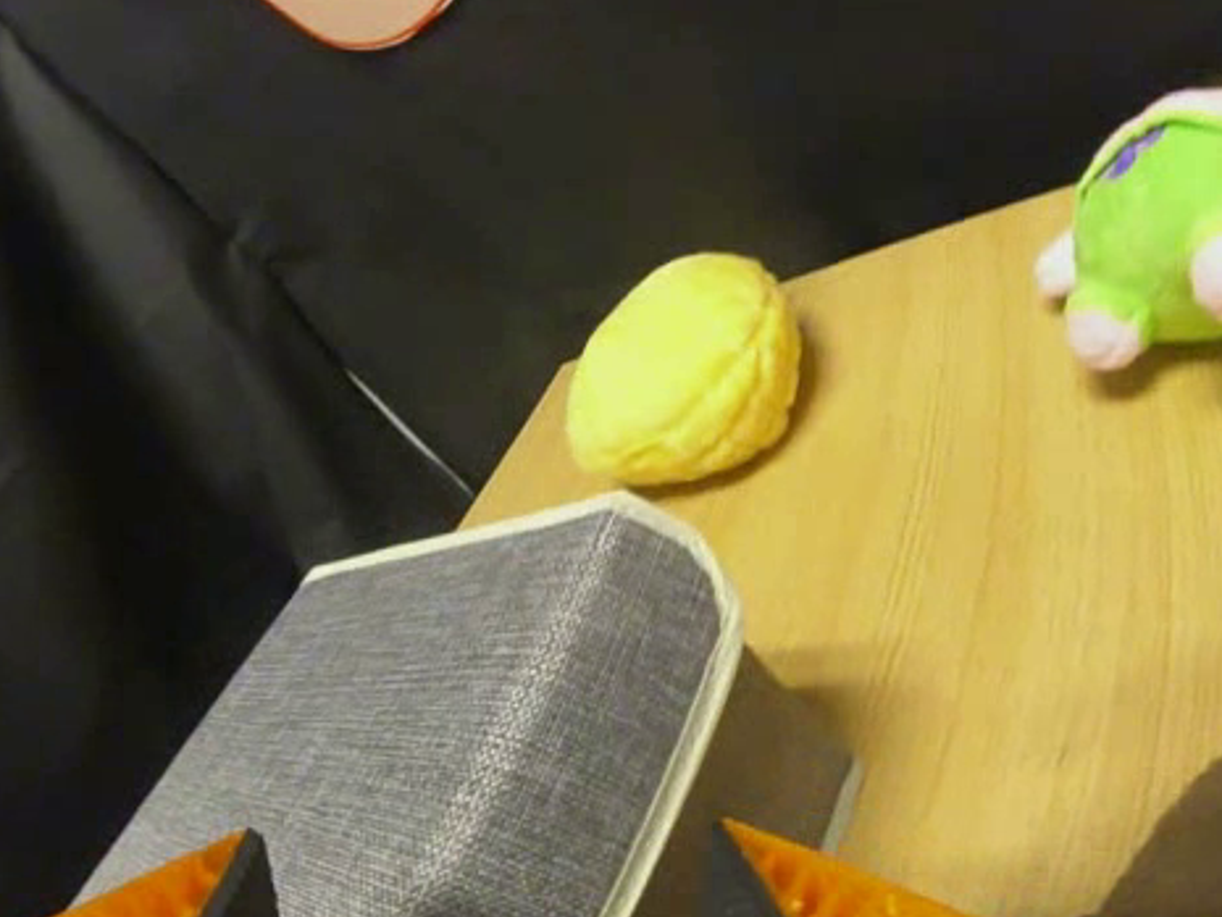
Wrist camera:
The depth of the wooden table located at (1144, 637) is 9.4 inches.
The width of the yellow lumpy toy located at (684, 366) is 5.7 inches.
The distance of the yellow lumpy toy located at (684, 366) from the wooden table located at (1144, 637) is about 11.6 inches.
